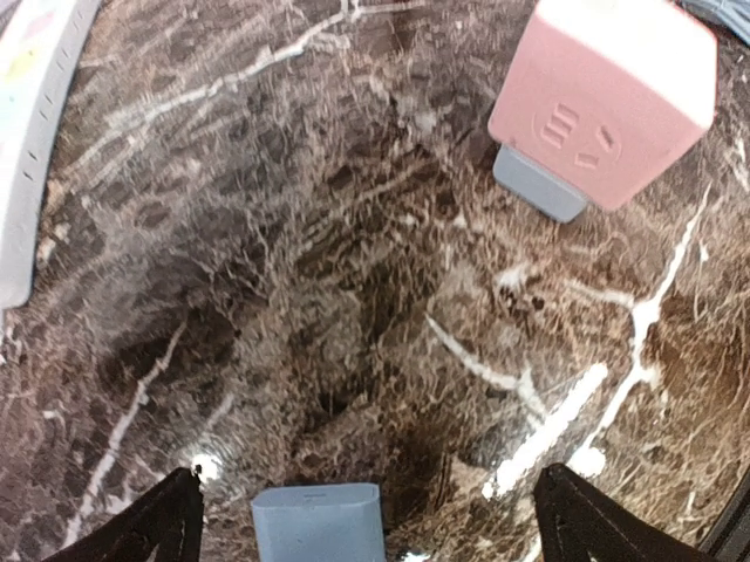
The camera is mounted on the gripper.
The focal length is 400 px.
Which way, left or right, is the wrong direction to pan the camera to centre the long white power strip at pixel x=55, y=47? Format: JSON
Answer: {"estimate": "right"}
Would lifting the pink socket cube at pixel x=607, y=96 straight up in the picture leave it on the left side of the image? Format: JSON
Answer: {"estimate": "no"}
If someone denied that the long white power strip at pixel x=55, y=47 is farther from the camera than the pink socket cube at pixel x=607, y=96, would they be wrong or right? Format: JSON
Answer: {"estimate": "wrong"}
